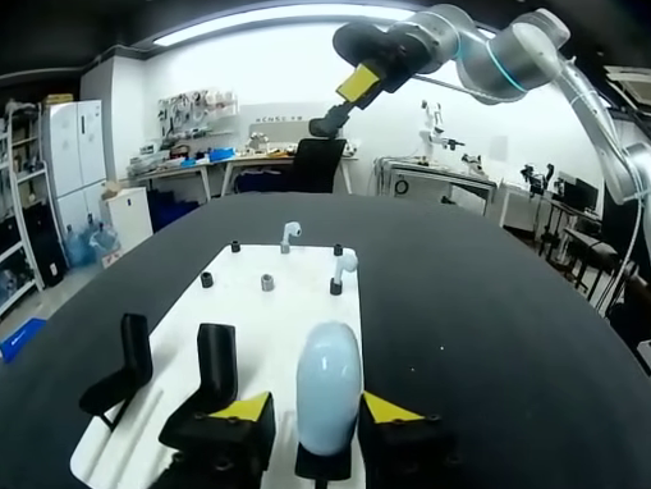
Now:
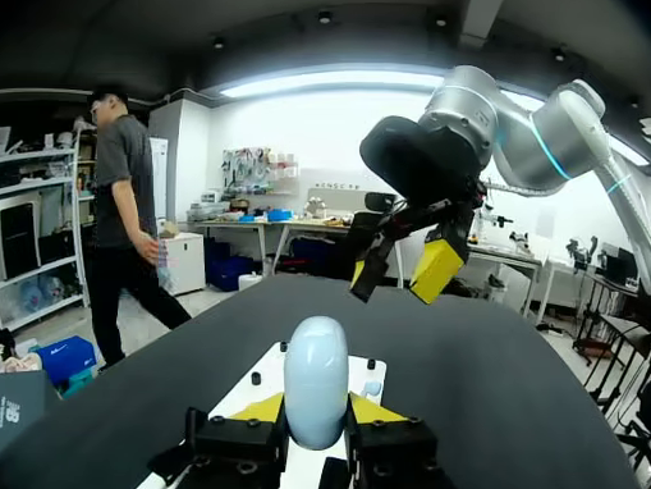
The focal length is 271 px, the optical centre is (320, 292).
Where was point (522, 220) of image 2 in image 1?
[474, 145]
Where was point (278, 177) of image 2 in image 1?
[217, 117]
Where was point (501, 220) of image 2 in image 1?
[453, 143]
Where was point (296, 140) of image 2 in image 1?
[234, 78]
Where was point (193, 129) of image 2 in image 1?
[127, 85]
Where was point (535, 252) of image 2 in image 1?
[489, 174]
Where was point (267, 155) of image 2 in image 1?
[205, 97]
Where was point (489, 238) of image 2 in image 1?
[440, 160]
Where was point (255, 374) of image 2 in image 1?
[206, 276]
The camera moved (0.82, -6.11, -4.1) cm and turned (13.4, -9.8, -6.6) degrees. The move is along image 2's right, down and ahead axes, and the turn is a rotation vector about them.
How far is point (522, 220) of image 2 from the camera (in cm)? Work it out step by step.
In image 1: (474, 145)
Lens distortion: too large to triangulate
Depth: about 227.5 cm
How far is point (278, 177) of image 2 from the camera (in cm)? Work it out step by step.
In image 1: (217, 117)
Lens distortion: too large to triangulate
Depth: about 313.9 cm
